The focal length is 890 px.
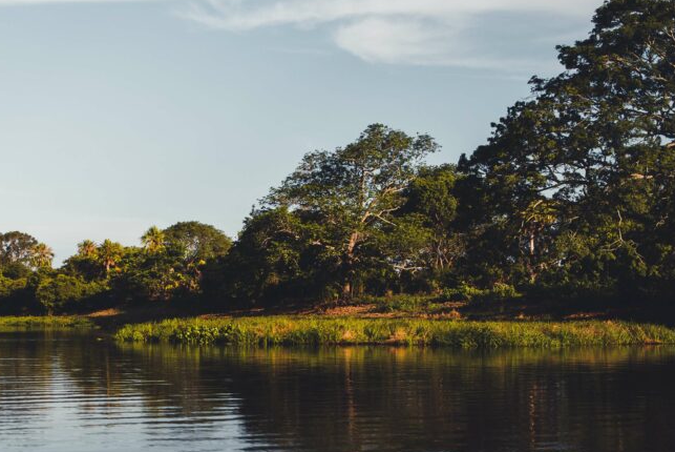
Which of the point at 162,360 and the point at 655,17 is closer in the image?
the point at 162,360

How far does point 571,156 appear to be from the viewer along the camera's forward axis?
181 feet

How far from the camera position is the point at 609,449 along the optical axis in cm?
1682

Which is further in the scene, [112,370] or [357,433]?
[112,370]

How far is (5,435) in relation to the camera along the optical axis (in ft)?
61.8

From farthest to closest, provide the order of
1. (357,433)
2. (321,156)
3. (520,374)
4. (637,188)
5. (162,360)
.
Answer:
(321,156), (637,188), (162,360), (520,374), (357,433)

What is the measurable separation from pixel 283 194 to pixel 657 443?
57893 mm

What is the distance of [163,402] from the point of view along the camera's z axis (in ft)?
80.7

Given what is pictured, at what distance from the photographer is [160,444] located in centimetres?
1764

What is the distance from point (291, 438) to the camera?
60.1 ft

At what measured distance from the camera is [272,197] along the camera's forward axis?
7420 cm

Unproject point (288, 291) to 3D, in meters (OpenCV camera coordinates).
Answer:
(-4.39, 5.81, 78.86)

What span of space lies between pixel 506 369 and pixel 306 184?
42918mm

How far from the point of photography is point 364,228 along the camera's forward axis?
72019mm

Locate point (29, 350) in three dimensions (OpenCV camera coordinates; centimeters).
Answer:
(-1696, 686, 4843)

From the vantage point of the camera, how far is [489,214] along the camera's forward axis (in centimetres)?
5956

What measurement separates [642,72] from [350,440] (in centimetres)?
4698

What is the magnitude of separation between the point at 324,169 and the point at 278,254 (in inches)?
436

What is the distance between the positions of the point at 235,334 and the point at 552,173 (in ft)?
71.9

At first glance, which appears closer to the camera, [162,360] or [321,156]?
[162,360]

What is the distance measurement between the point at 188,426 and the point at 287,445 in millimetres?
3487

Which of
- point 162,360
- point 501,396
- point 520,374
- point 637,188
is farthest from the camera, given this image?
point 637,188

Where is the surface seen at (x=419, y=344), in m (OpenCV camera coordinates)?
(4.38, 6.35, 48.24)
